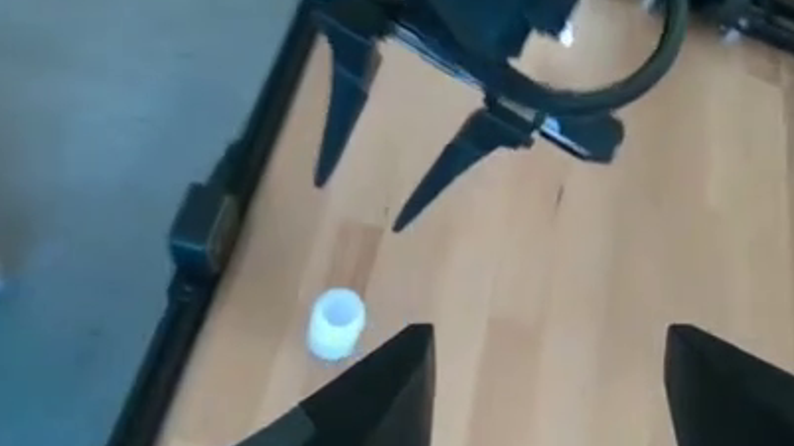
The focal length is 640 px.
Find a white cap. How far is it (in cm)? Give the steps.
Pixel: (338, 312)
Opposite edges: (311, 320), (362, 329)
Apparent span = √((362 - 311)² + (329 - 320)²) = 52 px
True span ≈ 3.1 cm
Distance from the camera = focal length · true span / apparent span = 640 · 3.1 / 52 = 38.2 cm
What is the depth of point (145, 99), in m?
1.351
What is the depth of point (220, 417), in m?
0.405
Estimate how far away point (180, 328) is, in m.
0.416
